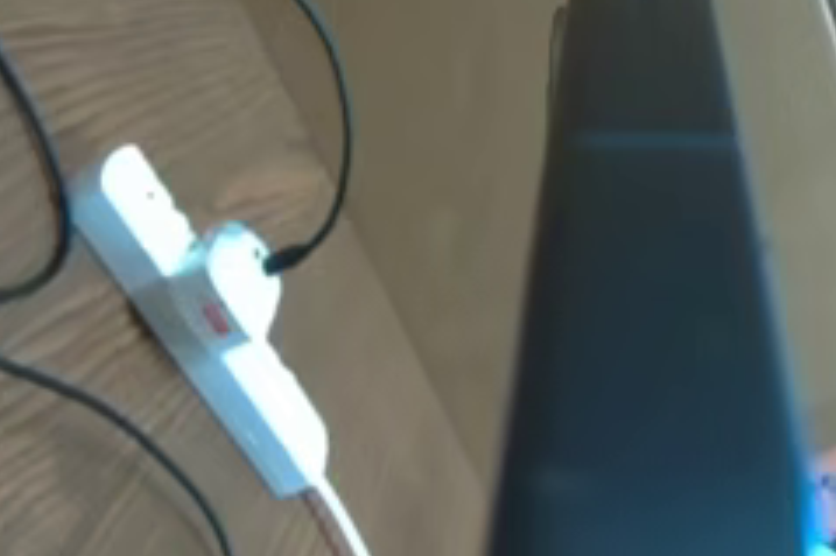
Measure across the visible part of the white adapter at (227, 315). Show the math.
Real size ≈ 20.1 cm
Endpoints: (110, 158), (328, 449)
Size in pixels = √((328 - 110)² + (449 - 158)²) = 364 px
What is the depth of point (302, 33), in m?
0.91
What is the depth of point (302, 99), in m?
0.93
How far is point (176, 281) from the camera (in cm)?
55.1
